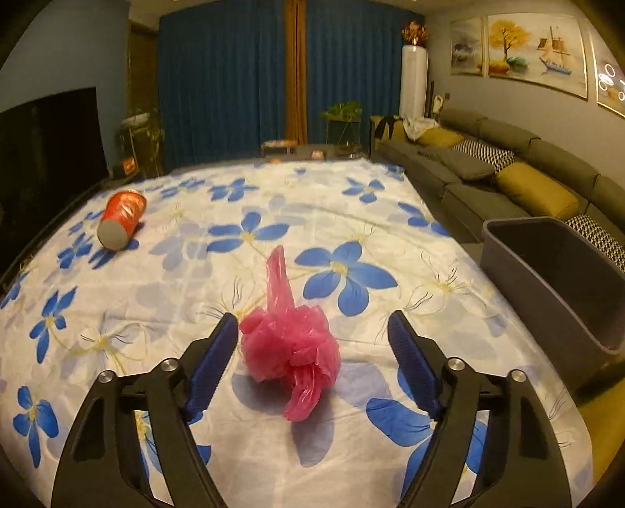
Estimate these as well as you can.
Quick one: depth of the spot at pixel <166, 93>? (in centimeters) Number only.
219.8
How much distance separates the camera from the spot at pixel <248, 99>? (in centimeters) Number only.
249.9
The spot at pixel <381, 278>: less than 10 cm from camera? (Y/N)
N
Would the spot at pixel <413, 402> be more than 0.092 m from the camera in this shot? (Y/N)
Y
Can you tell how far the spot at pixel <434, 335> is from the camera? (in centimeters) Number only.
16.8
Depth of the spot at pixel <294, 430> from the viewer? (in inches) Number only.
4.6
